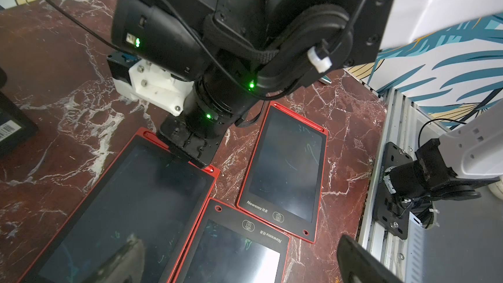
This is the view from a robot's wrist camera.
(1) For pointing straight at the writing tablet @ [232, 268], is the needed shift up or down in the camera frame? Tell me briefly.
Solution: Nudge it down.
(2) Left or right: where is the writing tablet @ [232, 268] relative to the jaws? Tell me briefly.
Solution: Left!
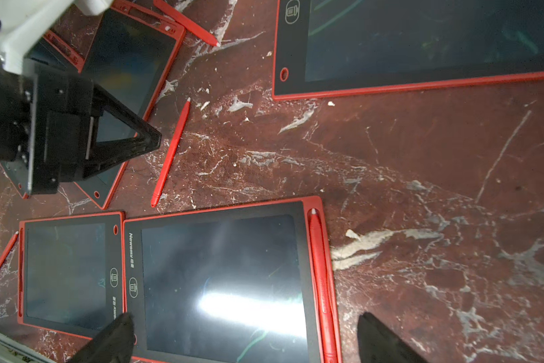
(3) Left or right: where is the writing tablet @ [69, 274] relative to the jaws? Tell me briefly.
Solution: Left!
